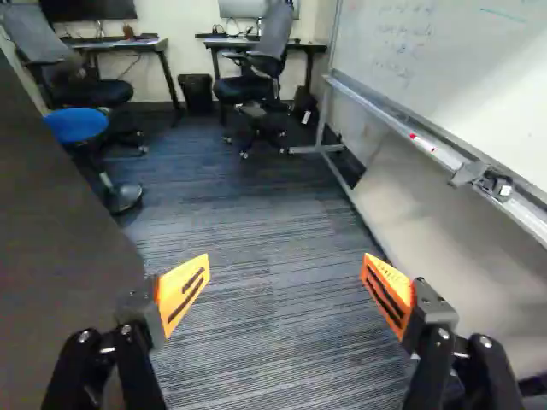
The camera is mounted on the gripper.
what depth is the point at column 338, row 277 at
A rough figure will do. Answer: 1081 millimetres
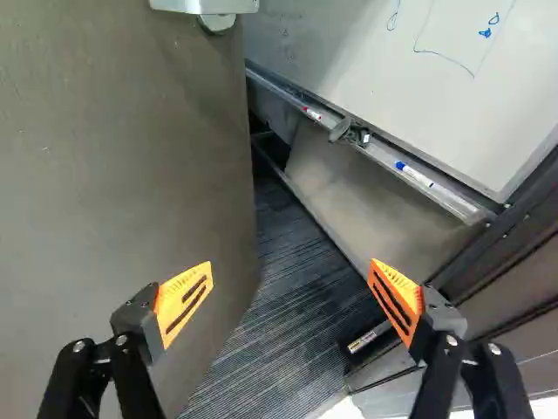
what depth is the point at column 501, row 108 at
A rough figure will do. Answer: 421 millimetres
